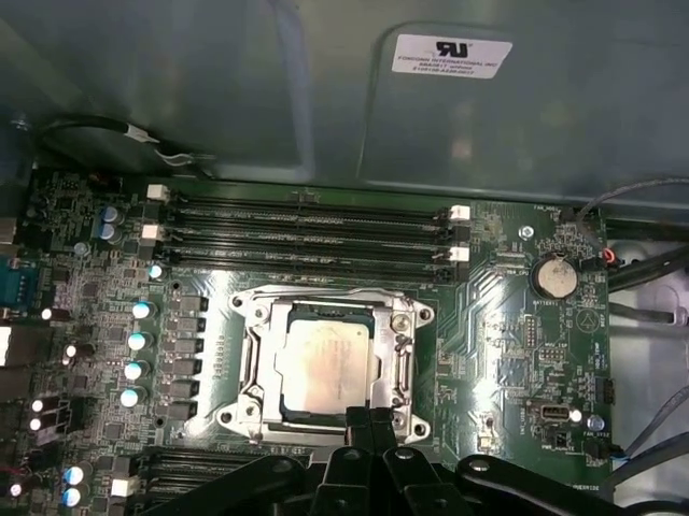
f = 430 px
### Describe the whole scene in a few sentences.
A green computer motherboard sits inside a metal case, with a processor held in a metal frame near the middle. Long dark memory slots run above and below the processor, and a round coin battery sits to the right. A black gripper reaches in from the bottom edge, and a white label is stuck to the metal panel at the top.

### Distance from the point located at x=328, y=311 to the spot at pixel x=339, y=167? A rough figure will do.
7 cm

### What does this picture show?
It shows a top-down view of a green motherboard in a metal case, with a black gripper near the processor.

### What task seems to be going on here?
A robot gripper seems to be working on the processor area of a computer motherboard.

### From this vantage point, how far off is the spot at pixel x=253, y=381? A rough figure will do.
20 cm

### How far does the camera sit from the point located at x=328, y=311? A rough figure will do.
21 cm

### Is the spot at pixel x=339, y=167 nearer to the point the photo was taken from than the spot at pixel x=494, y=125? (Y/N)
N

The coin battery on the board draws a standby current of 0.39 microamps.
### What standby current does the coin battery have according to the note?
The standby current is 0.39 microamps.

